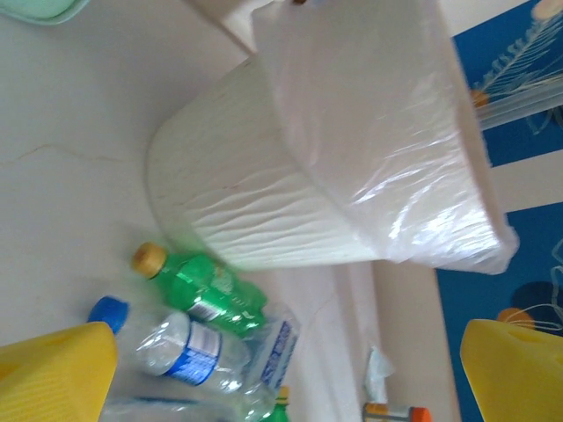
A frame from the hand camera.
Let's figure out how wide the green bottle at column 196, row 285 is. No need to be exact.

5 centimetres

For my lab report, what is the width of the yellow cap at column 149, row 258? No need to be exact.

3 centimetres

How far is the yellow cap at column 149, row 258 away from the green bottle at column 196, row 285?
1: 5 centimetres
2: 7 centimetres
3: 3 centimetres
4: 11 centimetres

1

